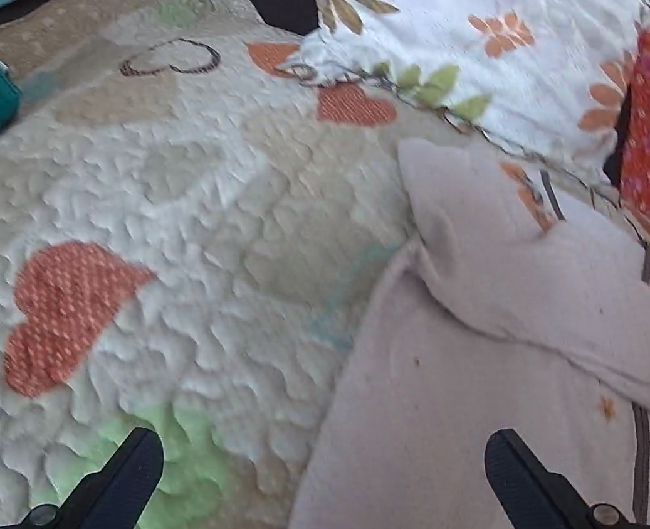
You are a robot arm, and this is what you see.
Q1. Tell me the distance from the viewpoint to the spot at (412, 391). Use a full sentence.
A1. From where the picture was taken, the spot at (412, 391) is about 187 mm away.

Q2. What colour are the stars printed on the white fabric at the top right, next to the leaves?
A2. Orange, but they're flowers

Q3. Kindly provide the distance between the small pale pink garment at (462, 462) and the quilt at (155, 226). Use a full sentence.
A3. The distance separating the small pale pink garment at (462, 462) and the quilt at (155, 226) is roughly 213 mm.

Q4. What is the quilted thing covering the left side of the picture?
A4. A bedspread with hearts

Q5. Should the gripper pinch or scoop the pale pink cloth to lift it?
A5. Pinch

